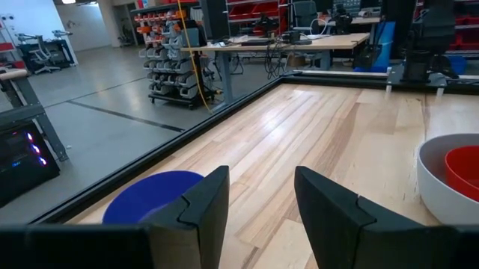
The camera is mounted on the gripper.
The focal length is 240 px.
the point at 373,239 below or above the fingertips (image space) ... Below
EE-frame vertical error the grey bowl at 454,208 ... Down 88 mm
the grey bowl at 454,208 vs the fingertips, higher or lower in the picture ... Lower
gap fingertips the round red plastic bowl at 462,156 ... 325 mm
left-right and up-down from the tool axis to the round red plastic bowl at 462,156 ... Right 264 mm and down 70 mm
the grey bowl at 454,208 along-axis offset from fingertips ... 97 mm
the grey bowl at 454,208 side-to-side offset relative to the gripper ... Right 194 mm
